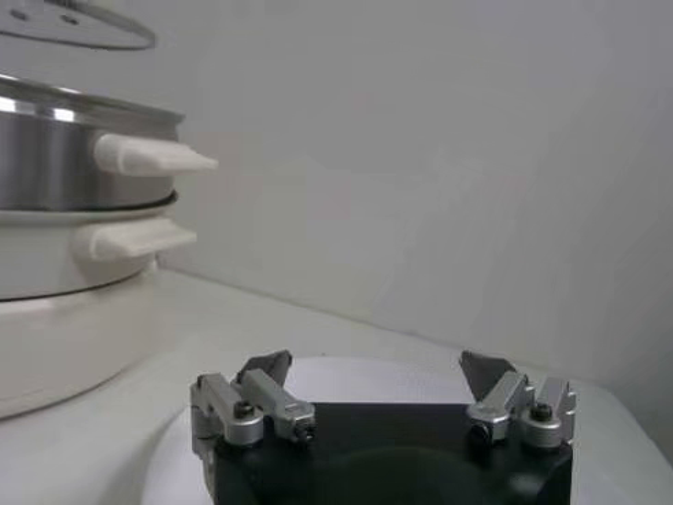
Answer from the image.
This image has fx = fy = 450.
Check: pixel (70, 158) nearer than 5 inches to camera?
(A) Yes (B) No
B
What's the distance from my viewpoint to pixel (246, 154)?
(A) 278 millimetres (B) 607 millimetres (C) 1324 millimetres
B
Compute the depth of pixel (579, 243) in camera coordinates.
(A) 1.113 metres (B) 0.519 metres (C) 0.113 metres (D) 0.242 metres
B
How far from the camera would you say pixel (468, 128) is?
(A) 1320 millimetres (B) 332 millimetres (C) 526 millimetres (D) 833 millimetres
C
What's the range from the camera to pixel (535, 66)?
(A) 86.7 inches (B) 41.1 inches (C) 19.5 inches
C
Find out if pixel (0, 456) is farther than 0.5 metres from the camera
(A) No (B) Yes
A
